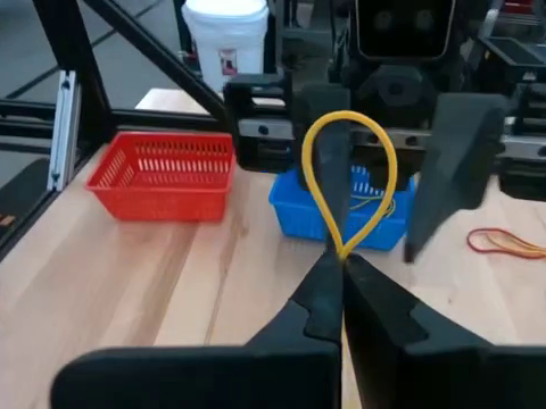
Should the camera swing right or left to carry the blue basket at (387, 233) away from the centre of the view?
left
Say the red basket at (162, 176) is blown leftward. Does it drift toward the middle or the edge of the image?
the edge
